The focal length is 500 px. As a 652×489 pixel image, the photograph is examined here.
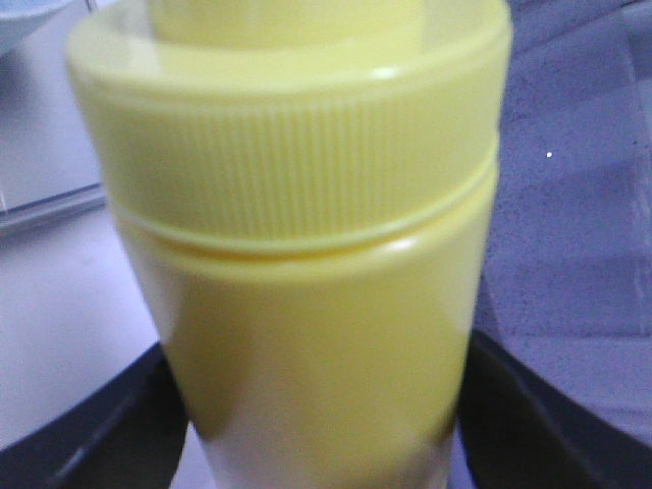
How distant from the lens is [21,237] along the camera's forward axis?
212mm

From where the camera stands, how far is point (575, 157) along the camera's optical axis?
0.48 metres

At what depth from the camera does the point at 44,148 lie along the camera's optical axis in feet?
0.63

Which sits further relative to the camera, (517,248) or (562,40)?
(562,40)

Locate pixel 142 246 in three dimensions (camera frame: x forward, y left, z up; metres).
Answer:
(0.070, 0.025, -0.002)

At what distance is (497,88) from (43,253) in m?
0.21

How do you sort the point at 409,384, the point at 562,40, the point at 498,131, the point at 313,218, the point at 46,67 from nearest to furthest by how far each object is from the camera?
the point at 313,218 → the point at 409,384 → the point at 46,67 → the point at 498,131 → the point at 562,40

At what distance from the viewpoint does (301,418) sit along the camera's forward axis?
80mm

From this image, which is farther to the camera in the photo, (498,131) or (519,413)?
(498,131)

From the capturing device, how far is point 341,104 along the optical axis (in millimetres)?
54

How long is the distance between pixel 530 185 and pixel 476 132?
13.56 inches

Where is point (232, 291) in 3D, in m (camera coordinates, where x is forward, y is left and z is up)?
(0.065, 0.012, -0.008)

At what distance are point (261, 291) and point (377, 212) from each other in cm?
1.8

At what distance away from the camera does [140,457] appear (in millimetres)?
87

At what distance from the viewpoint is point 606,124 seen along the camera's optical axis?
22.96 inches

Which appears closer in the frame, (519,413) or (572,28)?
(519,413)

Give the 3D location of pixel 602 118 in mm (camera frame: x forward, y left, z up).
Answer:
(575, -318, 129)

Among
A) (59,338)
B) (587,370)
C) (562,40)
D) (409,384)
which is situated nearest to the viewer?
(409,384)

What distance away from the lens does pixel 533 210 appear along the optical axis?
1.260ft

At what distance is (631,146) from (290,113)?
745 mm

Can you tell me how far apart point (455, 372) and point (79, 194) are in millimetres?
166

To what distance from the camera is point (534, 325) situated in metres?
0.36

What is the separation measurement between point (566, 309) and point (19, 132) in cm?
39.6
